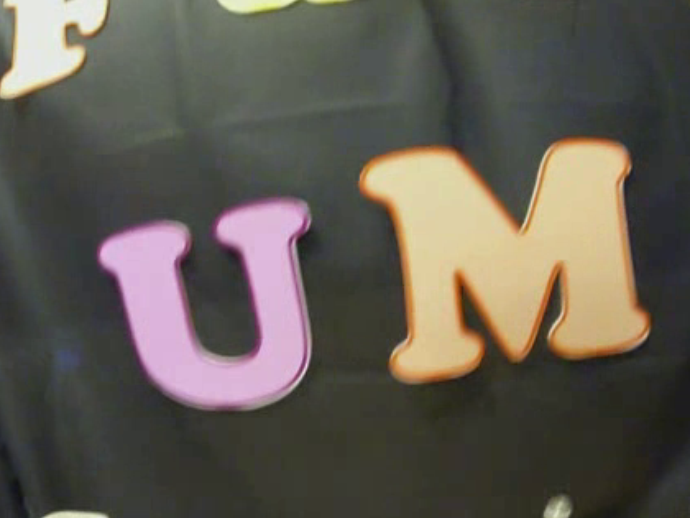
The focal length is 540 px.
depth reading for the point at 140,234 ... 0.68 metres
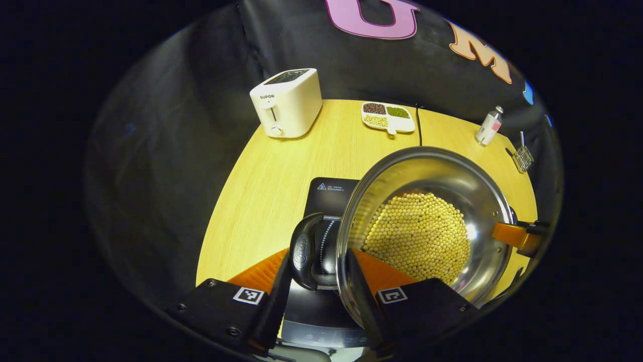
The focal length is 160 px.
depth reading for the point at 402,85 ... 0.40 metres
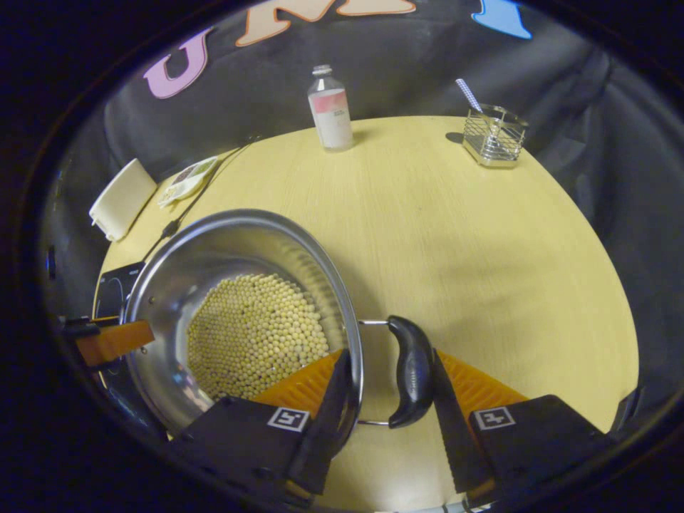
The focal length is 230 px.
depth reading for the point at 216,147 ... 0.52 metres
